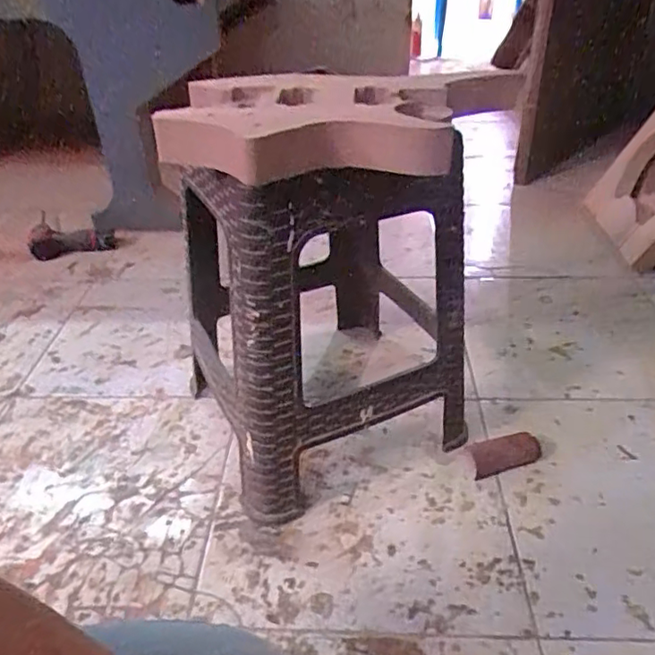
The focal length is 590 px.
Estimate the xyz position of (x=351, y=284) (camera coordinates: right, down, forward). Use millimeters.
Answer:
(44, -80, 1091)

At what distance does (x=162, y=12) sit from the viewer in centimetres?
118.7

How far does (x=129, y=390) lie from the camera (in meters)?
1.026

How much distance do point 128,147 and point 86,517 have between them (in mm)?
935

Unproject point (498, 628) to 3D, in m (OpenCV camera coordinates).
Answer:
(0.194, 0.341, 0.673)

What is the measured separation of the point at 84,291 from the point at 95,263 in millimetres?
104

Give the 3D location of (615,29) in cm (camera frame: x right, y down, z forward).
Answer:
(55.7, -57.6, 114.9)

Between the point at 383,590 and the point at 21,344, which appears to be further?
the point at 21,344

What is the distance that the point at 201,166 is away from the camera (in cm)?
59.2

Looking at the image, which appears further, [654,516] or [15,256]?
[15,256]

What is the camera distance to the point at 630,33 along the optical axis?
3.887 feet

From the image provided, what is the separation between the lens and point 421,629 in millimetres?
674

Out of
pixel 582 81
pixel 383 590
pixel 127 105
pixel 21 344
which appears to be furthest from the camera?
pixel 582 81

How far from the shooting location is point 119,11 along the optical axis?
4.210ft

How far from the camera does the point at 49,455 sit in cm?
90.4

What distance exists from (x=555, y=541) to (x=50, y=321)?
993 mm

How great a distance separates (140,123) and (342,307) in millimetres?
652

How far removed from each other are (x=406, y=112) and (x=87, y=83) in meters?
1.117

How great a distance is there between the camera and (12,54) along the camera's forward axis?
1.488 metres

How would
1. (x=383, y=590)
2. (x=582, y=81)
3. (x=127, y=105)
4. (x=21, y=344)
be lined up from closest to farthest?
(x=383, y=590) < (x=21, y=344) < (x=127, y=105) < (x=582, y=81)

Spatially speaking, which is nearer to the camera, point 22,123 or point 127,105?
point 127,105

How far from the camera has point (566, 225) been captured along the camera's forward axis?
141.9 cm

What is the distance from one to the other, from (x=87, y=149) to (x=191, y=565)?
1.159 metres
